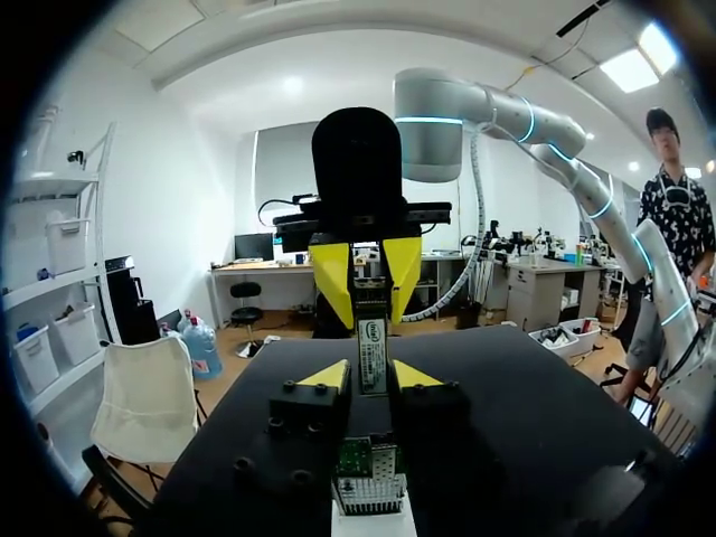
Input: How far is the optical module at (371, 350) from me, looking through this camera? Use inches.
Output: 4.0
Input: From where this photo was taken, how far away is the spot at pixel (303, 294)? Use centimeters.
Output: 288.6
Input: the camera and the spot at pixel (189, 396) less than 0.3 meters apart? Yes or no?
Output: no
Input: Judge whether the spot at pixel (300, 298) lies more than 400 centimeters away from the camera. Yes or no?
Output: no
